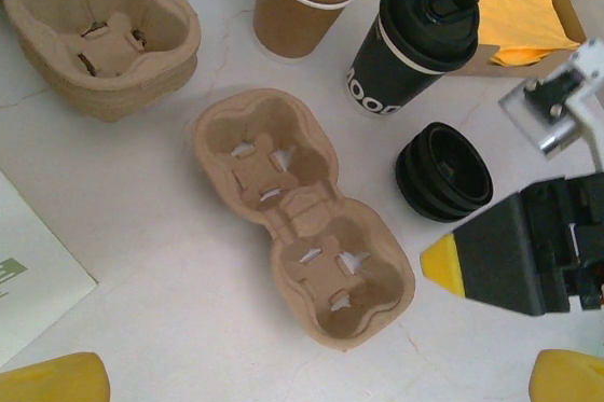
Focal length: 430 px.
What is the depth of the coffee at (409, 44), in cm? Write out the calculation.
Actual span ≈ 7.8 cm
Edges: (371, 28), (459, 66)
Apparent span = √((459 − 371)² + (66 − 28)²) = 96 px
Distance from the camera = focal length × actual span ÷ apparent span = 430 × 7.8 ÷ 96 = 34.9 cm
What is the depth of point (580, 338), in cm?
43.6
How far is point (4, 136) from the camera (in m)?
0.308
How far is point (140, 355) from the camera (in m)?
0.295
